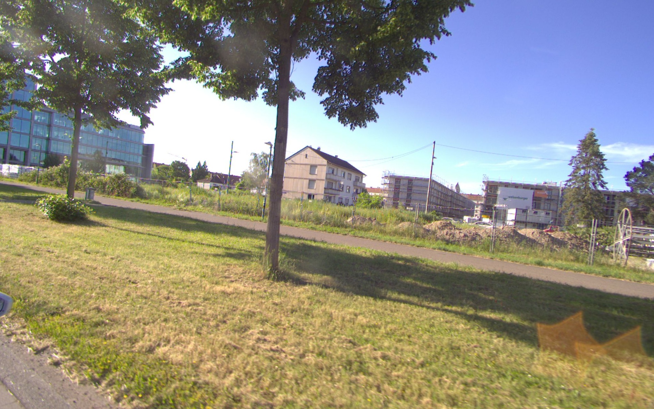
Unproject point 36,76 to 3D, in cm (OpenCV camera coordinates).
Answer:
(-1123, -509, 1295)

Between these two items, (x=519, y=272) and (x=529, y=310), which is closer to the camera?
(x=529, y=310)

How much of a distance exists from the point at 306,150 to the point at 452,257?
57683 millimetres

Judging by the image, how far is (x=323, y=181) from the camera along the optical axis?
65.9 m

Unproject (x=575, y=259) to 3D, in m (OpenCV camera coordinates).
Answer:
(9.91, 1.75, 13.50)

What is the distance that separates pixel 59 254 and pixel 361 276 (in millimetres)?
6283

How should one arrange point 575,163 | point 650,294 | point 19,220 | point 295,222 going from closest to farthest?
point 650,294 → point 19,220 → point 295,222 → point 575,163

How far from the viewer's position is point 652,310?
691 centimetres

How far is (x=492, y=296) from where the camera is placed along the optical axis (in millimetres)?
7152

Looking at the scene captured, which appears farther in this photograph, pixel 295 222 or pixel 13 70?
pixel 295 222

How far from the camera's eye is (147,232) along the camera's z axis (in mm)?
11760

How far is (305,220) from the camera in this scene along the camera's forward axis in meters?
20.2

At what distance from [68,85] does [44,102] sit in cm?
169

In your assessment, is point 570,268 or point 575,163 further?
point 575,163

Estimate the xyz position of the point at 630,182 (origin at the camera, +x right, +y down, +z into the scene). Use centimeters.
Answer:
(5177, -522, 5765)

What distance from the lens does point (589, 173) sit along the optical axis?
59.2 meters

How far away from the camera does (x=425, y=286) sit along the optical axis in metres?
7.47

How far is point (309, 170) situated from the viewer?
222 feet

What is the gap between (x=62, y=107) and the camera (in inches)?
464

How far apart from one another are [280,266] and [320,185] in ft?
193

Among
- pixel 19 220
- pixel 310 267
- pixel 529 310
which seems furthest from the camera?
pixel 19 220

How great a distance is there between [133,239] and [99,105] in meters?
5.47

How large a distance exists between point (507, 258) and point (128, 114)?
15672mm
